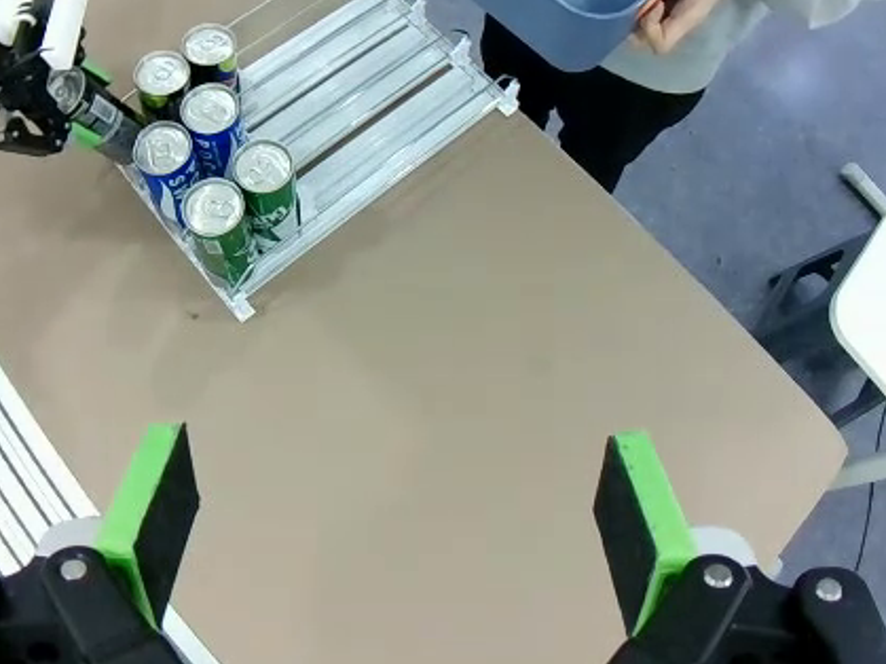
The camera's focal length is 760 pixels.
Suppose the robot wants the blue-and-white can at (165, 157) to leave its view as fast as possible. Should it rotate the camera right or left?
right

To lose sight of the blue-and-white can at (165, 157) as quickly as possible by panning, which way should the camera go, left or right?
right

